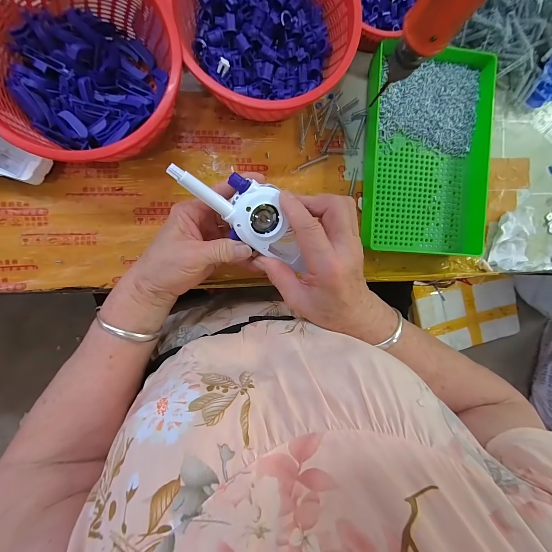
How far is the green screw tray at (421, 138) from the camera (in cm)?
32.9
